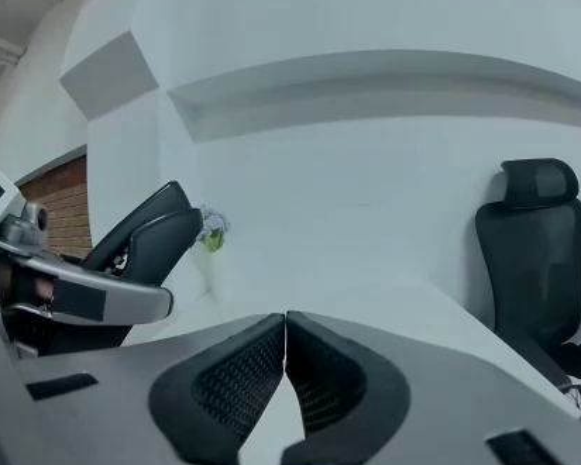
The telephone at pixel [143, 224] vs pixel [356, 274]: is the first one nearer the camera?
Yes.
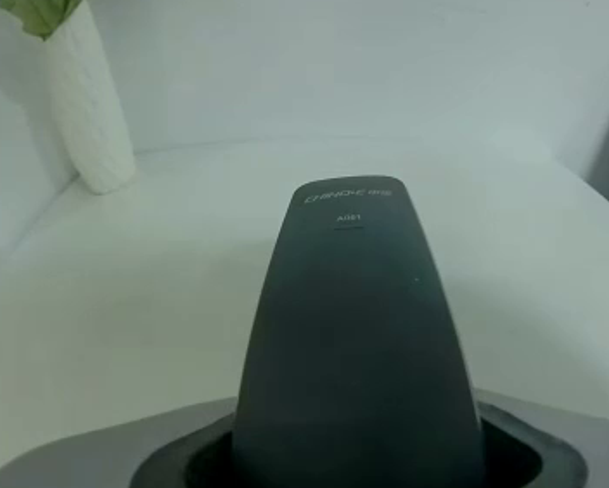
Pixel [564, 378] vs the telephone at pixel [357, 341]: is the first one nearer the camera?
No.
